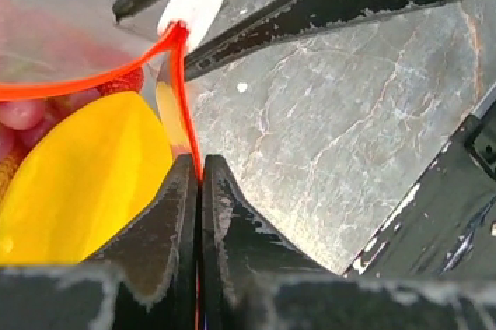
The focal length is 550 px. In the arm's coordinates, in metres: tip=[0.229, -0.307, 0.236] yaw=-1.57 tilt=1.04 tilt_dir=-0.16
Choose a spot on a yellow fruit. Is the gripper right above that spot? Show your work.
Yellow fruit: at (102, 162)
Going straight down, the gripper lands at: (117, 169)
Gap right in the image ≈ -0.022 m
Gap up in the image ≈ 0.001 m
Image right, in the arm's axes = (cos(yaw), sin(yaw)) = (cos(-1.57), sin(-1.57)) = (0.001, -1.000)
Image up, in the arm's axes = (-sin(yaw), cos(yaw)) = (1.000, 0.001)
Move = gap right * image right + gap up * image up = -0.022 * (0.001, -1.000) + 0.001 * (1.000, 0.001) = (0.001, 0.022) m
New position = tip + move = (0.229, -0.307) + (0.001, 0.022) = (0.230, -0.285) m
Length of the move = sqrt(0.001^2 + 0.022^2) = 0.022 m
Lined up (within 0.02 m)? 0.022 >= 0.02, so no
